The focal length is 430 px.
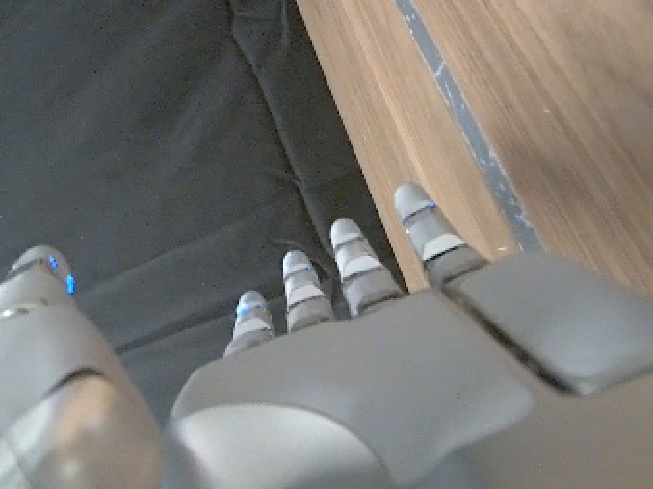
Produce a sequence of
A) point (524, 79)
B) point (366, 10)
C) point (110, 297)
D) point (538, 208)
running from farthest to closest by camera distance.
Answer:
1. point (110, 297)
2. point (366, 10)
3. point (538, 208)
4. point (524, 79)

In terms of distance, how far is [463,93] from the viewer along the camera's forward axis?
0.245 m

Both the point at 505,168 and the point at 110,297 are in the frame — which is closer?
the point at 505,168

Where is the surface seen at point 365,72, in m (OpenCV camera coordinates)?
(0.032, -0.146, 0.399)

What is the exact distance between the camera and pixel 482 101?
22.9 cm

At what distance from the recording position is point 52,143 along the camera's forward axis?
578mm

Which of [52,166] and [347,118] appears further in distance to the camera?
[52,166]

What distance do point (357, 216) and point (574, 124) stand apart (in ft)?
1.117

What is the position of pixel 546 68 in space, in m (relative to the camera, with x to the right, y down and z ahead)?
(0.081, -0.063, 0.180)

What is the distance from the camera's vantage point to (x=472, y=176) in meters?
0.266

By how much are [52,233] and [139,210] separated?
12.9 centimetres

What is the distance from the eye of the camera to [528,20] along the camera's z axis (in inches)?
7.13

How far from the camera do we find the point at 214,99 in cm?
58.1

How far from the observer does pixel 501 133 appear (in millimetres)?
224

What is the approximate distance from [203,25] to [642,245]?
633mm

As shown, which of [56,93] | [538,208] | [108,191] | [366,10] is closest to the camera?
[538,208]

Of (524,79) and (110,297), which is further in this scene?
(110,297)

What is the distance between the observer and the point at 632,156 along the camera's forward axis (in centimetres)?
15.8

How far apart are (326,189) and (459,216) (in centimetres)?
24.5

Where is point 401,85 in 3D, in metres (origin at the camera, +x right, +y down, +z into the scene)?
(0.052, -0.108, 0.326)

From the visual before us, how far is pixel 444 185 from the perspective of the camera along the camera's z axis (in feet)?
1.007

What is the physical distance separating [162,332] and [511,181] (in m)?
0.391

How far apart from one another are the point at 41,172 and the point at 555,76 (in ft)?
2.082
